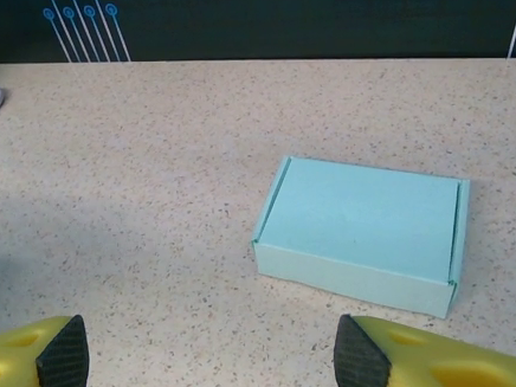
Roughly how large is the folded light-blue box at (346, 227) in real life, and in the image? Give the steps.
True size ≈ 15.3 cm
Endpoints: (263, 211), (463, 250)
Apparent size = √((463 - 263)² + (250 - 211)²) = 204 px
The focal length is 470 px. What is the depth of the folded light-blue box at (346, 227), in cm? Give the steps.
Distance = focal length × true size / apparent size = 470 × 15.3 / 204 = 35.2 cm
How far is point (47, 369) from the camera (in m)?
0.073
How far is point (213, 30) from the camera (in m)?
0.627
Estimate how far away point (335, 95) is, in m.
0.549
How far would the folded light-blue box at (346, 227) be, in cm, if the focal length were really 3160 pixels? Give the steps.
Distance = focal length × true size / apparent size = 3160 × 15.3 / 204 = 237.0 cm
